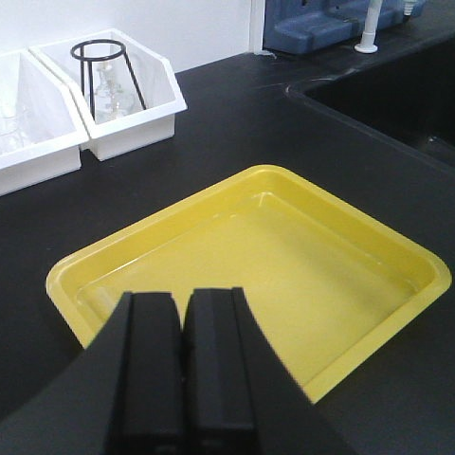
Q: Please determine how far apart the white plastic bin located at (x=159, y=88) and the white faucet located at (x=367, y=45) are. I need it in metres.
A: Approx. 0.507 m
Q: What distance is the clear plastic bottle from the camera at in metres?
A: Approx. 0.735 m
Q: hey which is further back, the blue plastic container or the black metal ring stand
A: The blue plastic container
